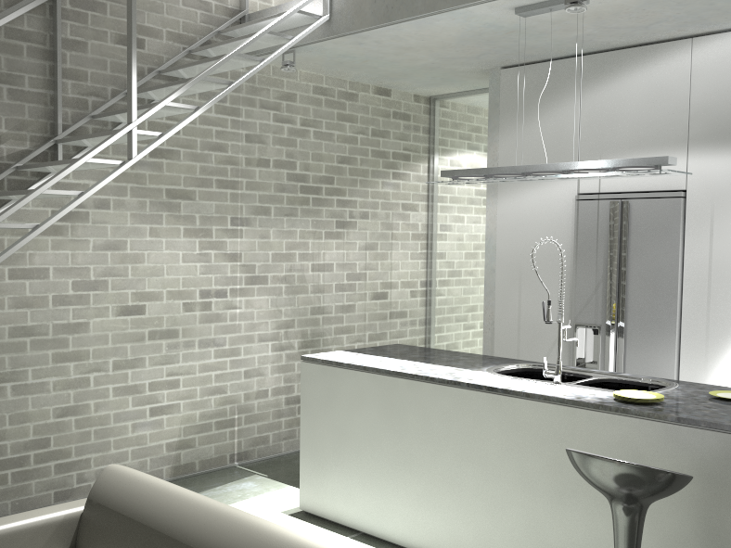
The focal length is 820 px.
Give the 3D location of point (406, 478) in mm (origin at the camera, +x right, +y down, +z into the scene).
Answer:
(223, 1112, 4448)

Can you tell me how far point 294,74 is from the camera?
6346 millimetres

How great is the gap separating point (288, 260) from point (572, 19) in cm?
271

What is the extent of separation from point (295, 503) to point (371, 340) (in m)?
2.12

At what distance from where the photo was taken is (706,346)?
5.23m

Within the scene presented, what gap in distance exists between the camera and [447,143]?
741 centimetres

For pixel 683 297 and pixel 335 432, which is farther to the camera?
pixel 683 297

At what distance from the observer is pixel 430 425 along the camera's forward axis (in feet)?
14.2

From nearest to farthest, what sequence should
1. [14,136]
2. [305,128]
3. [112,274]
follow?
[14,136]
[112,274]
[305,128]

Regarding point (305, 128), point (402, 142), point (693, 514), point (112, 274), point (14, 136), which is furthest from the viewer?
point (402, 142)

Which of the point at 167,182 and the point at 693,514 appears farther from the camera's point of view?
the point at 167,182

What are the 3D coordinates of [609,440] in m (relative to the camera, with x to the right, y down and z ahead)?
(1.07, 0.73, 3.63)

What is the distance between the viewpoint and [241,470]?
19.5 ft

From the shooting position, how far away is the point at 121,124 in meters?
5.21

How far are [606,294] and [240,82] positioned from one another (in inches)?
110

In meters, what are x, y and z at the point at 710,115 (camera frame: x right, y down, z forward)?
(2.13, -0.98, 5.20)

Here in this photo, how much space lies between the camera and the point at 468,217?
23.8ft

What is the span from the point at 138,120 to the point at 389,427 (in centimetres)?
214

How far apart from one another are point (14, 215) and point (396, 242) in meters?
3.42

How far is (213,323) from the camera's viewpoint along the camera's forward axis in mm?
5877

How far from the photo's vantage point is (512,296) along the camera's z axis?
6206mm

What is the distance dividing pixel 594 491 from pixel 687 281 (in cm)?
213

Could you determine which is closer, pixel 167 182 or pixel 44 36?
pixel 44 36
